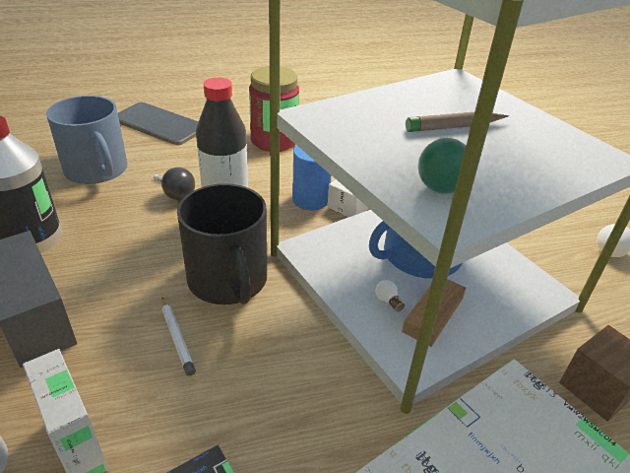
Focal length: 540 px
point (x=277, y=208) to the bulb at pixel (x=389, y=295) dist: 152 mm
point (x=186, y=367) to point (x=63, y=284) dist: 188 mm
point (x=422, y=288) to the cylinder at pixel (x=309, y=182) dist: 198 mm
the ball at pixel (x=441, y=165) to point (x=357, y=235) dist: 257 mm
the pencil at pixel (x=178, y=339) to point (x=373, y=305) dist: 196 mm
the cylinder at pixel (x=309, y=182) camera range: 679 mm
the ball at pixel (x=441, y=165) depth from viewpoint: 399 mm
